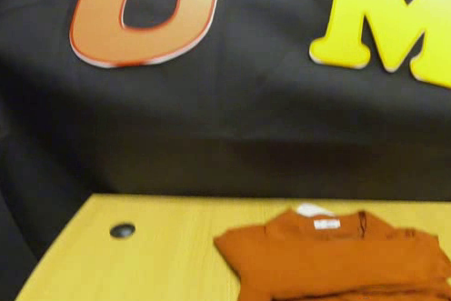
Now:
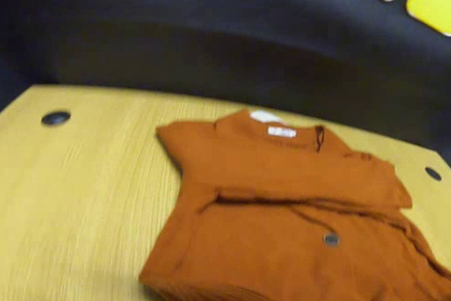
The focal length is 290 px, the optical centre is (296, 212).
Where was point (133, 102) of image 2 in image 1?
[190, 210]
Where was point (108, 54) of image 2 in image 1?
[154, 167]
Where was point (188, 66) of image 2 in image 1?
[231, 173]
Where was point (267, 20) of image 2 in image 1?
[289, 120]
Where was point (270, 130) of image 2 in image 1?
[316, 224]
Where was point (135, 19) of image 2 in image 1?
[170, 135]
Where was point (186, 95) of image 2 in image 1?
[236, 197]
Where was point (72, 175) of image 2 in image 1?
[145, 287]
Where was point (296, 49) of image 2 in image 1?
[324, 142]
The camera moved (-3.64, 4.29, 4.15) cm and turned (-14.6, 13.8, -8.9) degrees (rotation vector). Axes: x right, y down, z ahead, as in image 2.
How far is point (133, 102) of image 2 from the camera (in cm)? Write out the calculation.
In image 1: (190, 210)
Lens distortion: too large to triangulate
Depth by eye ~ 42.8 cm
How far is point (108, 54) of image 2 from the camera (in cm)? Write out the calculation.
In image 1: (154, 167)
Lens distortion: too large to triangulate
Depth by eye ~ 35.4 cm
